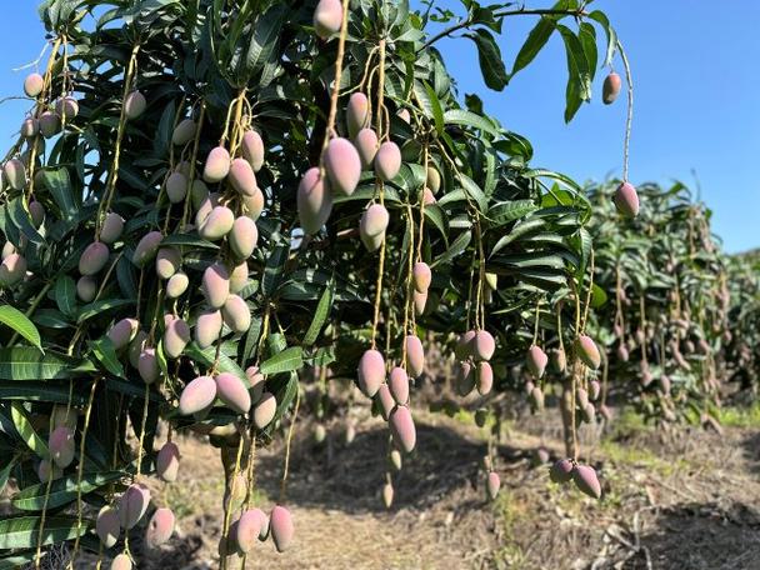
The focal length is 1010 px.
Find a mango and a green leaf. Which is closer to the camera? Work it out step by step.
Mango: at (314, 201), depth ~ 139.3 cm
Green leaf: at (61, 490), depth ~ 188.1 cm
Compare the depths: 139.3 < 188.1
Answer: mango
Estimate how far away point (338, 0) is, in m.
1.462
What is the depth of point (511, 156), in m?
2.381
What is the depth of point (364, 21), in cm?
180.5
